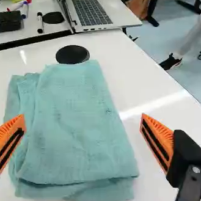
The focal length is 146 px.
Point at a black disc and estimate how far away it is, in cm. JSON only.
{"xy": [72, 54], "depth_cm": 39.2}
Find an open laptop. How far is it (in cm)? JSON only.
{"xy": [95, 10], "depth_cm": 52.8}
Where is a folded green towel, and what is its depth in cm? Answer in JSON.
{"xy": [76, 122], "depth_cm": 25.2}
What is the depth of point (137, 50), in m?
0.41
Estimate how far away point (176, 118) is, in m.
0.27
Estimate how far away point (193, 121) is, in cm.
26.6
